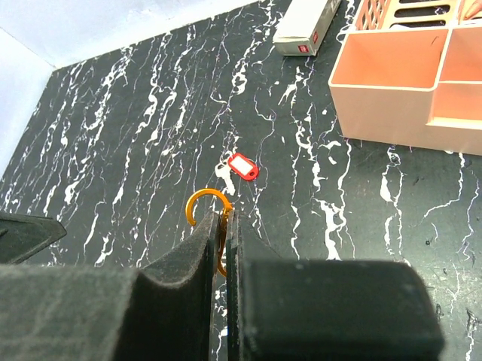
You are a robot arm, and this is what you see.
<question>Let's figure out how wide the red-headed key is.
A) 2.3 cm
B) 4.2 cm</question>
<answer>A</answer>
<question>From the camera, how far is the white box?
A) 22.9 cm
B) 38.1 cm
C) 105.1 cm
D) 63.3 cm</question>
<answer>B</answer>
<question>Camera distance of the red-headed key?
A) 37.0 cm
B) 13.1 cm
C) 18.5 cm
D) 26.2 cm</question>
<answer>A</answer>
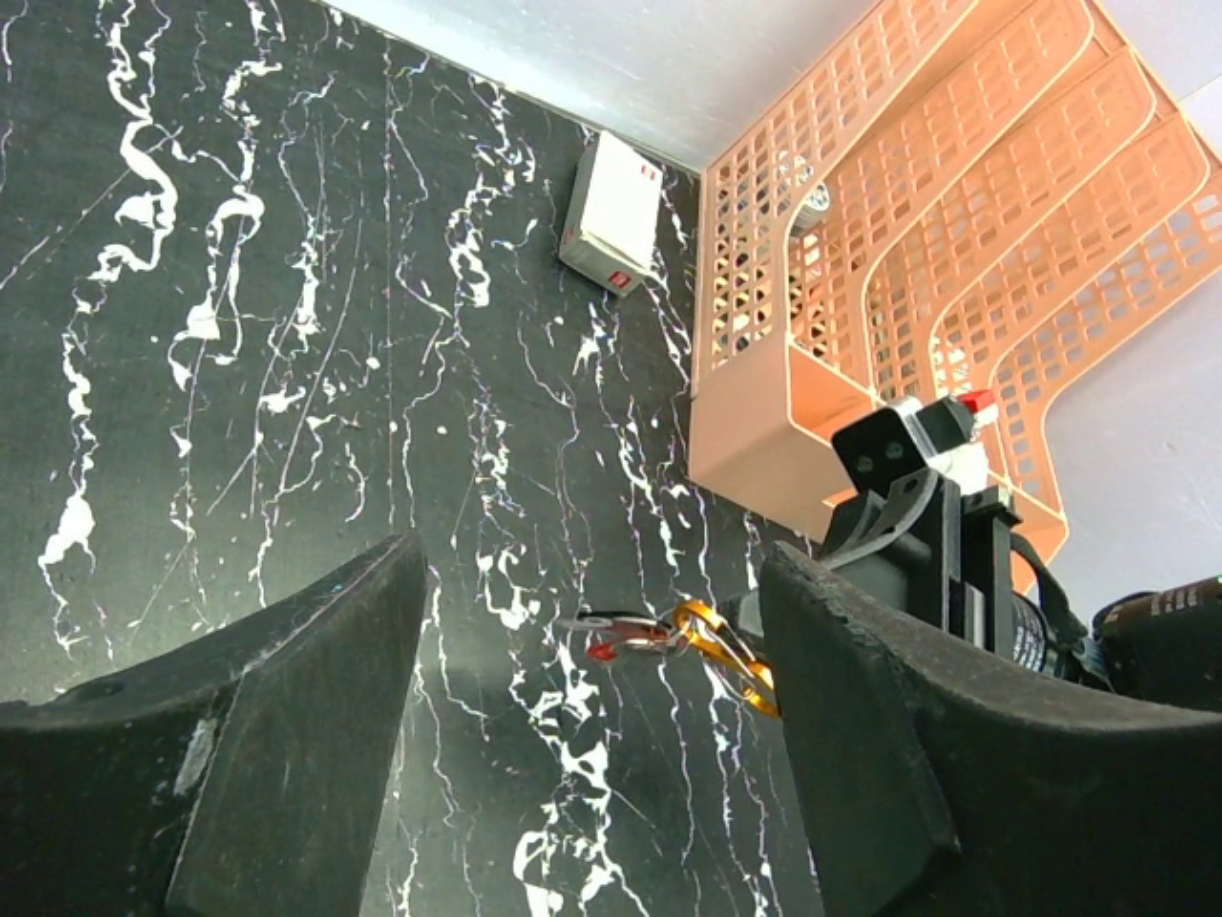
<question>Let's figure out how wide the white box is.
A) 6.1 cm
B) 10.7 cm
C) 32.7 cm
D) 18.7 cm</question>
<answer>A</answer>
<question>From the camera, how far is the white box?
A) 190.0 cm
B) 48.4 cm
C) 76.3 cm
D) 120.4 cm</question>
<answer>B</answer>
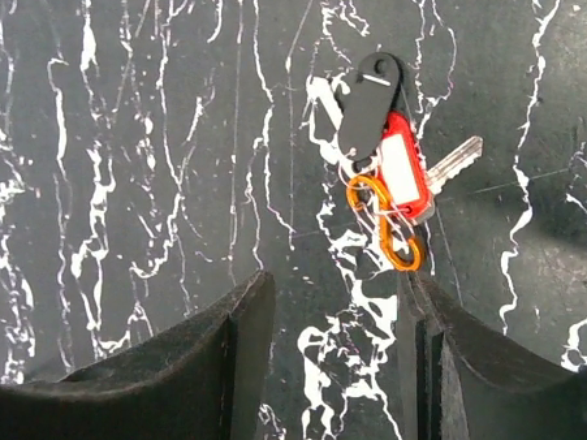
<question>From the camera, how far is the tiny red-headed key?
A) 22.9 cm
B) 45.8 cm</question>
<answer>A</answer>
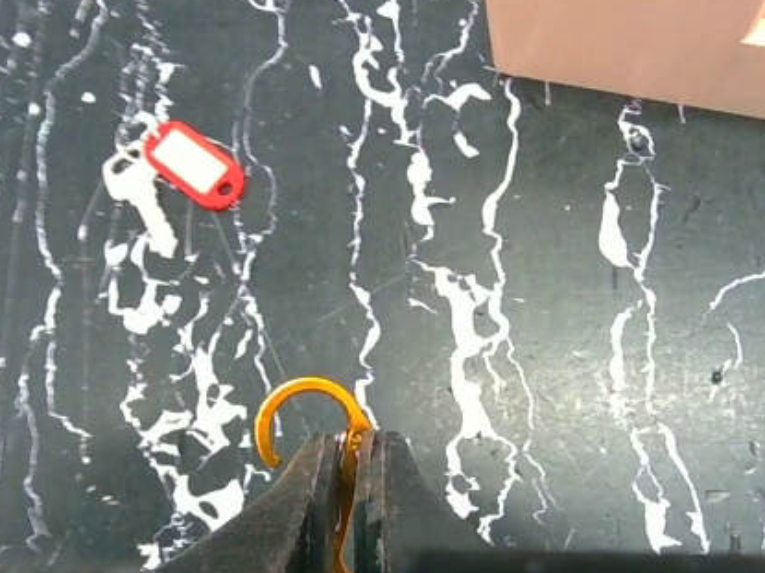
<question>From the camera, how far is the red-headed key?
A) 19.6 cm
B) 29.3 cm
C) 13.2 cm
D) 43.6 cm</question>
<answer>B</answer>
